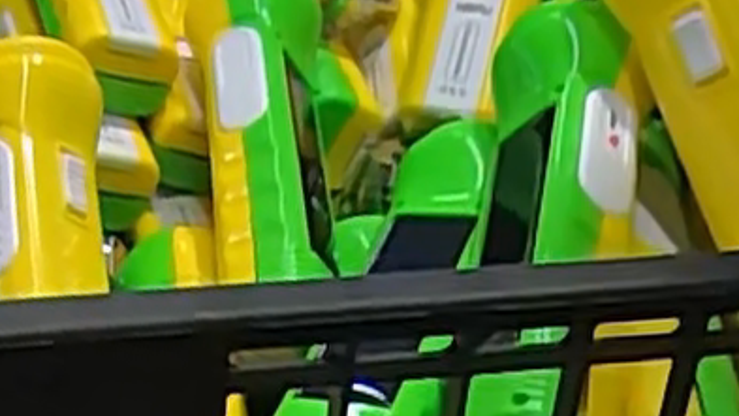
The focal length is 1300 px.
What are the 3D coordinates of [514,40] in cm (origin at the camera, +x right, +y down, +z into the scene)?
(4.8, -5.6, 44.0)

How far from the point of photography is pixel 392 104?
21.14 inches

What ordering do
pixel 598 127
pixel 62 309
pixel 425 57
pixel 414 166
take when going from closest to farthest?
pixel 62 309 < pixel 598 127 < pixel 414 166 < pixel 425 57

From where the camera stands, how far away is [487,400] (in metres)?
0.336

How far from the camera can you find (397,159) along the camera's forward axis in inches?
19.21

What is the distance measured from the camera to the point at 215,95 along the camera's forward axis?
44.4 cm

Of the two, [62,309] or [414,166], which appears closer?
[62,309]

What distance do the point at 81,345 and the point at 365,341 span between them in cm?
6.4

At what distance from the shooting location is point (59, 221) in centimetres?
40.2

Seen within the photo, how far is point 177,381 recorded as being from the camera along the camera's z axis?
27.7cm

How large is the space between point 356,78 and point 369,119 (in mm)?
17

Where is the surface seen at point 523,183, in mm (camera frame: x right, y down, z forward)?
(63, -10, 551)

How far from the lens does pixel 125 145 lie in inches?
18.41

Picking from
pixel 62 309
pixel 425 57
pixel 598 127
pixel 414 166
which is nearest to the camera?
pixel 62 309

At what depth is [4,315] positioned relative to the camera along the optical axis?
0.258 m

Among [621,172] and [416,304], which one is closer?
[416,304]

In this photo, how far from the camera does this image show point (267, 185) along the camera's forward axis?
425 mm

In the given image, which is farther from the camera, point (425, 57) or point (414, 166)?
point (425, 57)

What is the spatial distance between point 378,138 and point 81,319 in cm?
25.5

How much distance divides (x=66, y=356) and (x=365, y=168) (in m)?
0.258

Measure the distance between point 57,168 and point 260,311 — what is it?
0.152 metres

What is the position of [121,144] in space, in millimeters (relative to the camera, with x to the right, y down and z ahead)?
(-90, -23, 467)

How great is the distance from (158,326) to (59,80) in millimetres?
176
